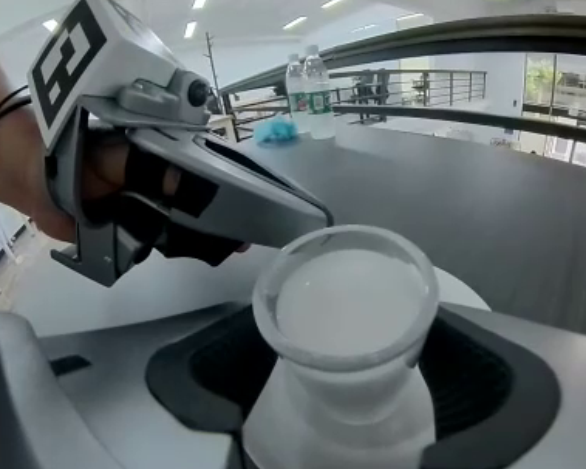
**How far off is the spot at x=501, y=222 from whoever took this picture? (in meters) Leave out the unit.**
0.183

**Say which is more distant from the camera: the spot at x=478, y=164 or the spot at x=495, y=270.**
spot at x=478, y=164

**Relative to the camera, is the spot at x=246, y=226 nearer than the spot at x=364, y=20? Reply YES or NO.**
YES

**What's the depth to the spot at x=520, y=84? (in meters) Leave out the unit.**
3.637

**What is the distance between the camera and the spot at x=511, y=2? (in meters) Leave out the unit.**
2.165

